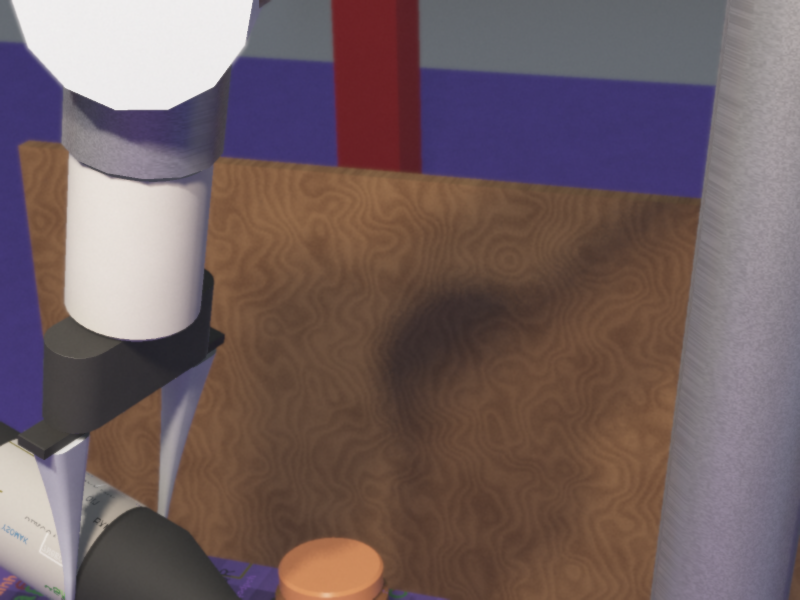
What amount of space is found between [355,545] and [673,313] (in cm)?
46.7

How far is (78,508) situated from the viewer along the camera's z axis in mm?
627

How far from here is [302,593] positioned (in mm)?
887

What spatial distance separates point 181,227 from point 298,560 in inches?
15.87

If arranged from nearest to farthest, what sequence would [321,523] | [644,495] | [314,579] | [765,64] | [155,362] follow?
[765,64] → [155,362] → [314,579] → [644,495] → [321,523]

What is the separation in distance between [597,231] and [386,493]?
1.203 feet

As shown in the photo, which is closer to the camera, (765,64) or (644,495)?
(765,64)

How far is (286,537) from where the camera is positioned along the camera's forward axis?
1.524m

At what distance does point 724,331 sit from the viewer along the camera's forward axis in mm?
612

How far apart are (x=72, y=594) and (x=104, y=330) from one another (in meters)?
0.147

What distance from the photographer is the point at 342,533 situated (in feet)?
4.913

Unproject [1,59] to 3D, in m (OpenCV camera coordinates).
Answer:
(-1.610, -0.972, 5.832)

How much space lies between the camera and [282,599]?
908 mm

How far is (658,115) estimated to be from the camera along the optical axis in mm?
4864

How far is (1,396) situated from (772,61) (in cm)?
265.6

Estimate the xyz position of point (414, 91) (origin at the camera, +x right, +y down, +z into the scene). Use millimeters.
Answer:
(36, -524, 3630)

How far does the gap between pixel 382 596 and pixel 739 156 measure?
43.4cm

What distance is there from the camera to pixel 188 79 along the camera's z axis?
501mm

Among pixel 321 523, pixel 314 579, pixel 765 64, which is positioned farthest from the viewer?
pixel 321 523

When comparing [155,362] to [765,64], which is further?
[155,362]

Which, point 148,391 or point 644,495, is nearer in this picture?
point 148,391

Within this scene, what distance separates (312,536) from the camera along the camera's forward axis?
1.512 metres

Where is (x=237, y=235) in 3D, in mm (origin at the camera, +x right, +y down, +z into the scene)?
(-158, -63, 1403)
